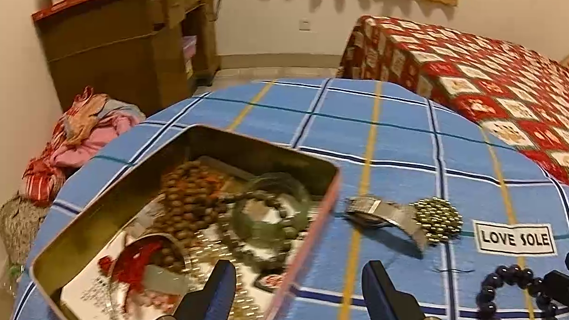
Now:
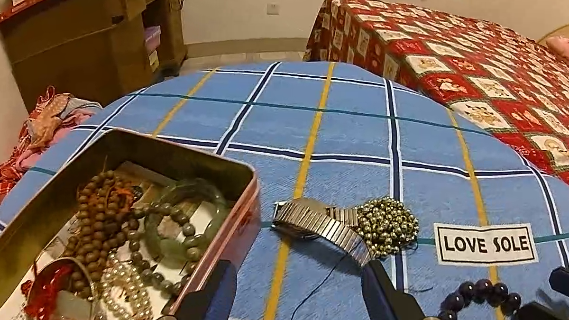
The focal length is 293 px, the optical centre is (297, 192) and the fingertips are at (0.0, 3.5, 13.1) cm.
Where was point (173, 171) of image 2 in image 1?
[252, 167]
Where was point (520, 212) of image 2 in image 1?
[542, 215]
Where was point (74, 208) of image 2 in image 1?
[152, 194]
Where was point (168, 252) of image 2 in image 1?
[259, 233]
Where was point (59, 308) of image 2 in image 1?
[145, 281]
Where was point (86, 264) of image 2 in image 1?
[179, 240]
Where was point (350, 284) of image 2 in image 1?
[412, 264]
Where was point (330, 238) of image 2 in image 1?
[398, 225]
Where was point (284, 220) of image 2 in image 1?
[359, 210]
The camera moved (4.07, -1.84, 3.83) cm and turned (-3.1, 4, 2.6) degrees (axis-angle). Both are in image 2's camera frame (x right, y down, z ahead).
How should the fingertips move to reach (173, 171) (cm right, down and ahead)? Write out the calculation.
Same point in image 1: (252, 167)
Lens distortion: too large to triangulate
Depth ≈ 21.7 cm
Right of the camera ≈ -9.8 cm
Down from the camera ≈ -1.6 cm
Offset = (right, down, depth) − fingertips = (-9.8, -1.6, 21.7) − (0.0, 3.5, 13.1) = (-9.8, -5.1, 8.6) cm
Would the fingertips close on that exact spot? no
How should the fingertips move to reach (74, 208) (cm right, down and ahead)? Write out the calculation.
Same point in image 1: (152, 194)
Lens distortion: too large to triangulate
Depth ≈ 19.0 cm
Right of the camera ≈ -18.5 cm
Down from the camera ≈ 1.3 cm
Offset = (right, down, depth) − fingertips = (-18.5, 1.3, 19.0) − (0.0, 3.5, 13.1) = (-18.5, -2.2, 5.9) cm
Would the fingertips close on that exact spot? no
